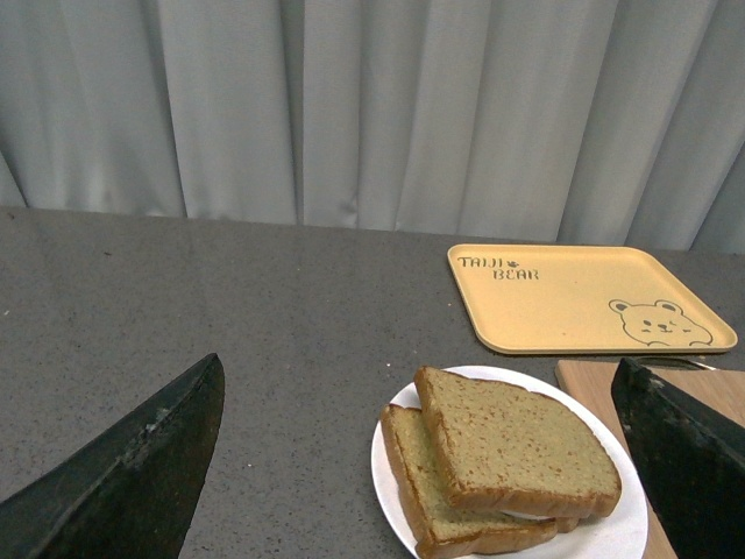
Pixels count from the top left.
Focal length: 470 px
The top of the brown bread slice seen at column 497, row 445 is eighty-three millimetres above the work surface.
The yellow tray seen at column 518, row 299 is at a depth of five hundred ninety millimetres.
